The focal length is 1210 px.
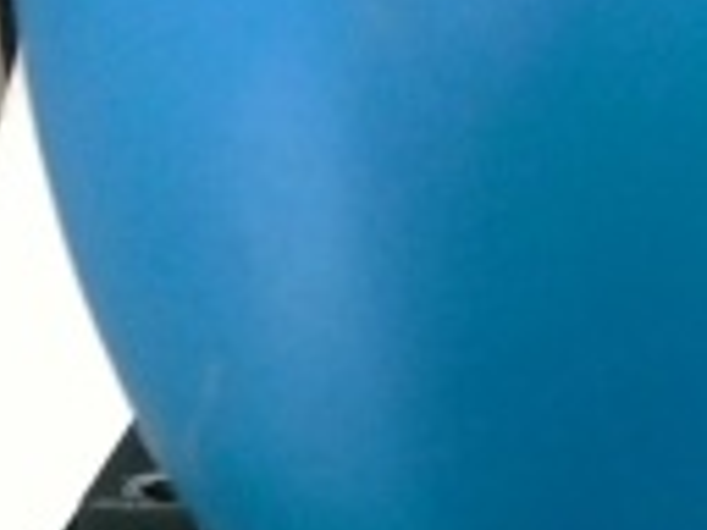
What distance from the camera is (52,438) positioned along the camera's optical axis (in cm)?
27.0

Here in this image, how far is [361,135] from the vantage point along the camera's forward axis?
0.157ft

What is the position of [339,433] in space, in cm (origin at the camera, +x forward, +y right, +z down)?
(5.2, 0.0, 0.7)

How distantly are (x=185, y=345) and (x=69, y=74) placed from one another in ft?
0.043

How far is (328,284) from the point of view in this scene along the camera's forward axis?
0.165 ft

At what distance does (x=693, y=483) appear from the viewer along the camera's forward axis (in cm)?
4.9

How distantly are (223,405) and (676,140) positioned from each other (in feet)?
0.078

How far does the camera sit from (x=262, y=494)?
0.056 meters

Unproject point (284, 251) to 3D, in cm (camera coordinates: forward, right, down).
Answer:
(5.1, -0.3, -0.1)

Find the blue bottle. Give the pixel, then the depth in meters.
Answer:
(698,179), 0.045 meters

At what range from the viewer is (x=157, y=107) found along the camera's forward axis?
0.053 meters

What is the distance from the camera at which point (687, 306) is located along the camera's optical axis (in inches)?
1.82

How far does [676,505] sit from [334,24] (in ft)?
0.079

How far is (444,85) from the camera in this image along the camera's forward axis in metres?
0.046
